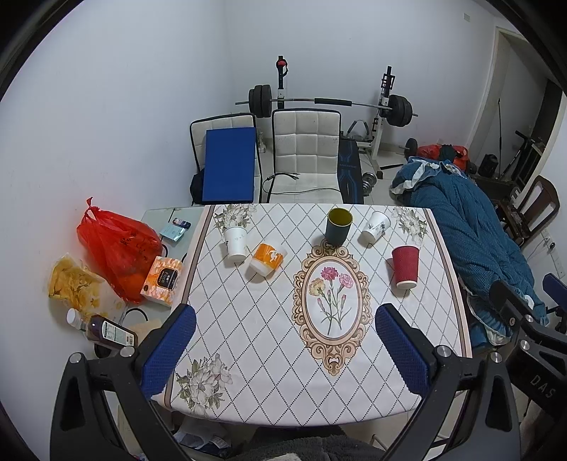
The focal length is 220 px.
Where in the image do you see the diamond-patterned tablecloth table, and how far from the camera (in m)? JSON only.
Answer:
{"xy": [247, 340], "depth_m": 0.494}

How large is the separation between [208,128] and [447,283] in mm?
1369

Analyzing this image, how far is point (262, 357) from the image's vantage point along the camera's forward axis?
18.42 inches

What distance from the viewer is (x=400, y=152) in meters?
2.254

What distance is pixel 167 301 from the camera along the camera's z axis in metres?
0.516

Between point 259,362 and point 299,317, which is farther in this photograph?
point 299,317

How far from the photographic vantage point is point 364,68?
1.489 m

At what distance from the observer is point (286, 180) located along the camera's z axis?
4.259ft

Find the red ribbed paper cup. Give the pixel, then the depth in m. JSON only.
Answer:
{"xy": [405, 266], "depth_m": 0.528}

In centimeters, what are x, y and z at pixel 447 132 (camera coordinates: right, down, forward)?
(202.3, -135.1, 188.2)

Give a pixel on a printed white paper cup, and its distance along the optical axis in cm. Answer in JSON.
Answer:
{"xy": [375, 227], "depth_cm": 61.8}

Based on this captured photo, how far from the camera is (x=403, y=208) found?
0.741 meters

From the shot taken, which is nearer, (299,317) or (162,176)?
(299,317)

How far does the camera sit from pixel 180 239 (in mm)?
686

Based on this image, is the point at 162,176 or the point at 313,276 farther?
the point at 162,176

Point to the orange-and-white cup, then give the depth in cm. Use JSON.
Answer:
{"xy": [268, 258], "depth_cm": 55.8}

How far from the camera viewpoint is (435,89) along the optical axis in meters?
1.489

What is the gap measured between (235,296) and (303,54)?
206.5 centimetres

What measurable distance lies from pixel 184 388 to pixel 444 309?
754 millimetres

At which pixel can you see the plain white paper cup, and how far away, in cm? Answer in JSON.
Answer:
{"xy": [235, 239], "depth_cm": 60.2}

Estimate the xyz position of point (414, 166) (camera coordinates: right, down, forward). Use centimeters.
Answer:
(108.6, -62.1, 151.7)

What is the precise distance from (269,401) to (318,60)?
2.327 meters
